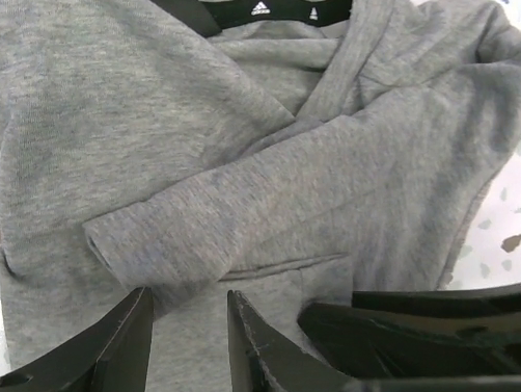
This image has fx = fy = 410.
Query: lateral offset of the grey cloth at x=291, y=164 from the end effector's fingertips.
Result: I'd say 43mm to the right.
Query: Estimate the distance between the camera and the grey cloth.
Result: I'd say 175mm.
